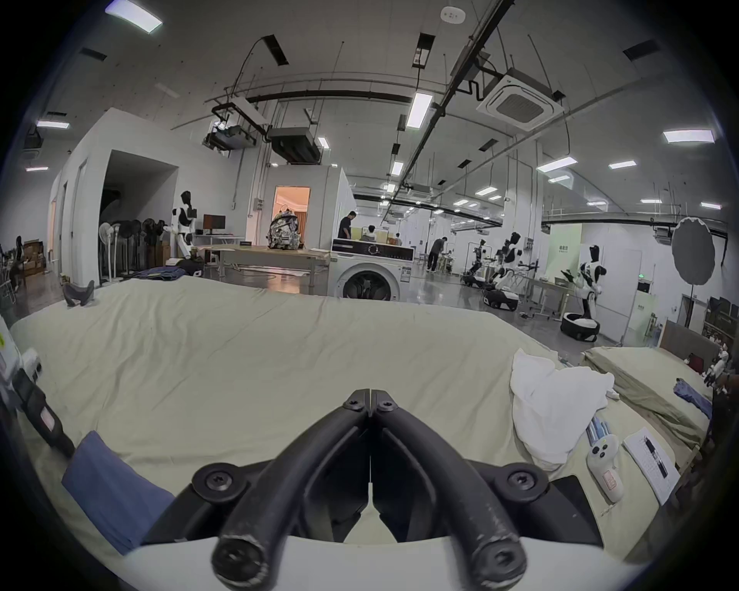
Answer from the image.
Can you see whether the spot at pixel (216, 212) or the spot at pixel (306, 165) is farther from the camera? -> When the spot at pixel (216, 212) and the spot at pixel (306, 165) are compared by camera distance, the farther is the spot at pixel (306, 165).
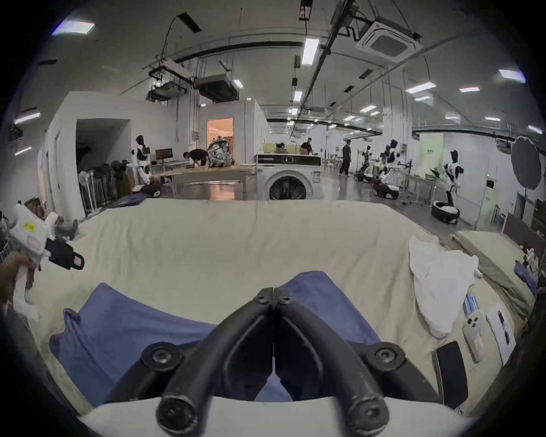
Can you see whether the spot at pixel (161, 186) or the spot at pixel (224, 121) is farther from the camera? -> When the spot at pixel (161, 186) and the spot at pixel (224, 121) are compared by camera distance, the farther is the spot at pixel (224, 121).
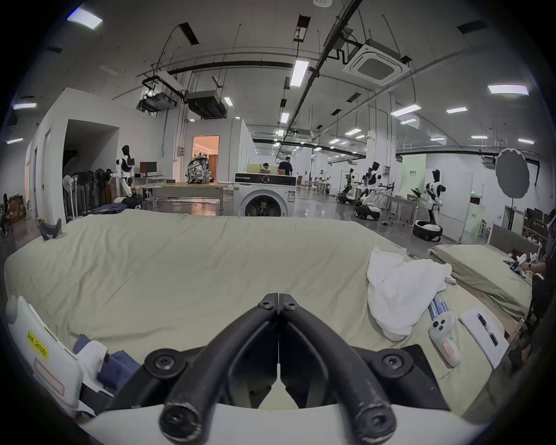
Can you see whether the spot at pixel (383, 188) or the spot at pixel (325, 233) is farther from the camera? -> When the spot at pixel (383, 188) and the spot at pixel (325, 233) are compared by camera distance, the farther is the spot at pixel (383, 188).
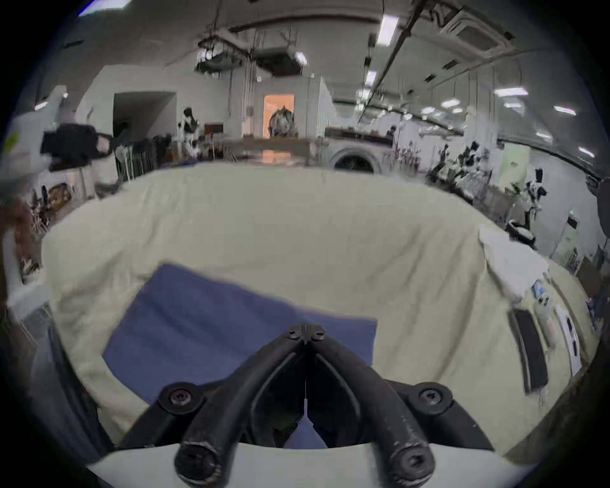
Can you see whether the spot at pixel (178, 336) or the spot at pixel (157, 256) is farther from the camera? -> When the spot at pixel (178, 336) and the spot at pixel (157, 256) are compared by camera distance, the farther is the spot at pixel (157, 256).
